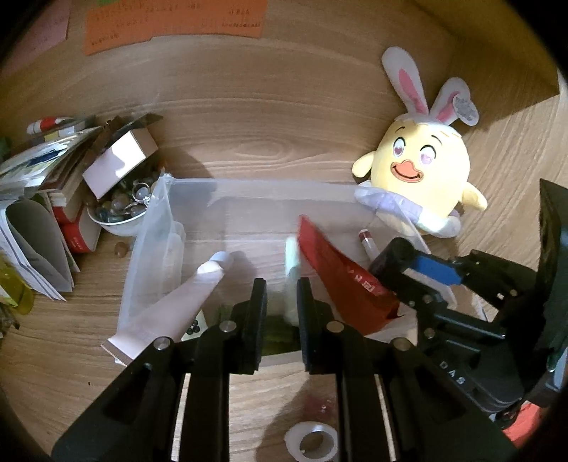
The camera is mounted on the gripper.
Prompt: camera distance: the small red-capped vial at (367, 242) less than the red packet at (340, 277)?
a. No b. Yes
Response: a

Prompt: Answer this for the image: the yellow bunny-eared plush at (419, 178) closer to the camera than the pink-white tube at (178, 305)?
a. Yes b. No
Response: b

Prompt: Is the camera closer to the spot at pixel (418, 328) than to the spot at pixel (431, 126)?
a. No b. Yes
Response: b

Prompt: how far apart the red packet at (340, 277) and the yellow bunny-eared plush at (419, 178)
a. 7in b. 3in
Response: a

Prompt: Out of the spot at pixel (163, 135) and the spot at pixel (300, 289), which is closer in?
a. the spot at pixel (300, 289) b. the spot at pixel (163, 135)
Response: a

